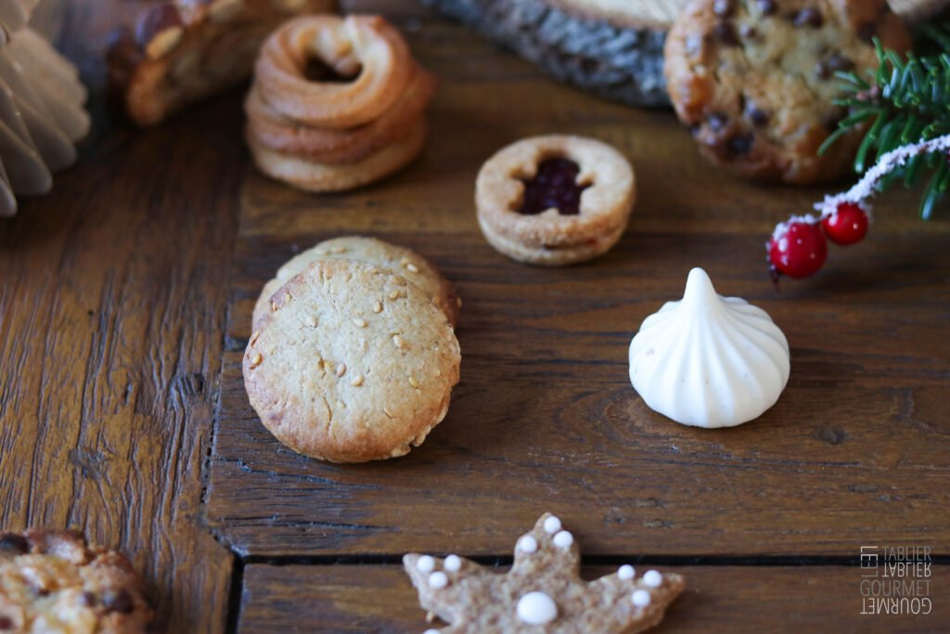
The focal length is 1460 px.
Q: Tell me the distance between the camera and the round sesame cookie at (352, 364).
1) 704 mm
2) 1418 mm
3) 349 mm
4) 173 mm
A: 3
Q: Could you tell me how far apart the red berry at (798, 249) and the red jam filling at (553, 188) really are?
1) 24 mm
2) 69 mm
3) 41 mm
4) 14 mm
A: 2
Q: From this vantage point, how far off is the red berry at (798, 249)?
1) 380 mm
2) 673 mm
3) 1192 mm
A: 1
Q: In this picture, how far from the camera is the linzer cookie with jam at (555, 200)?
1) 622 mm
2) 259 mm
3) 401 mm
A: 3
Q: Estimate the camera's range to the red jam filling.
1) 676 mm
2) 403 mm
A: 2
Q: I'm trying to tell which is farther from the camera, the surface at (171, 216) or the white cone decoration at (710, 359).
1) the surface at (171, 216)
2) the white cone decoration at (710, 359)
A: 1
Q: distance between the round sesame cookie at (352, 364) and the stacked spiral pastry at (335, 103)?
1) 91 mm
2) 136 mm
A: 1
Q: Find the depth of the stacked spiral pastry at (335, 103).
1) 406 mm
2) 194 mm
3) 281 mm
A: 1
